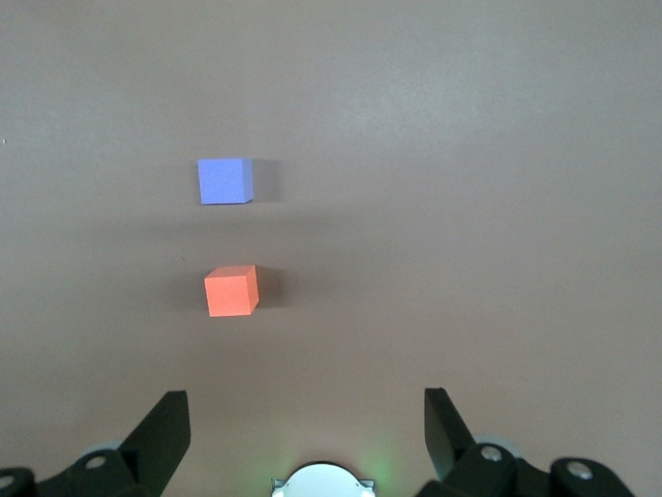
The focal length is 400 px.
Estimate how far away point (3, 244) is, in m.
0.638
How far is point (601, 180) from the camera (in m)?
0.587
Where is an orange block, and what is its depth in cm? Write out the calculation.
Position in the image: (231, 287)
Opposite edges: (206, 292), (257, 289)
Size in the image = sqrt((257 - 206)^2 + (292 - 289)^2) = 51 px
Real size ≈ 7.5 cm
Depth = focal length * real size / size in the image = 400 * 7.5 / 51 = 58.8 cm
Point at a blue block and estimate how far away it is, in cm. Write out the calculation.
Position in the image: (226, 178)
Opposite edges: (225, 158), (225, 203)
Size in the image = 203 - 158 = 45 px
Real size ≈ 6.0 cm
Depth = focal length * real size / size in the image = 400 * 6.0 / 45 = 53.3 cm
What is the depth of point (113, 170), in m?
0.606
